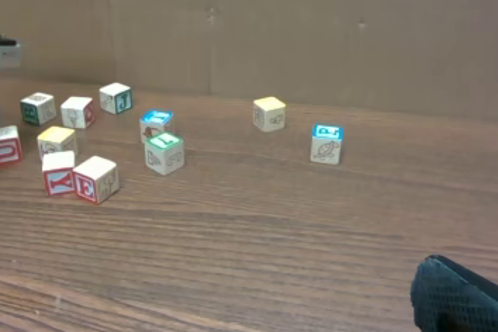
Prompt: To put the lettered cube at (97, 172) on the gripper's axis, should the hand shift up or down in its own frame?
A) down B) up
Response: A)

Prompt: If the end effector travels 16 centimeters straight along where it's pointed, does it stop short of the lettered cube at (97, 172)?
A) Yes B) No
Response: A)

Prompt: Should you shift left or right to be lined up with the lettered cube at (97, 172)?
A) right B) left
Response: B)

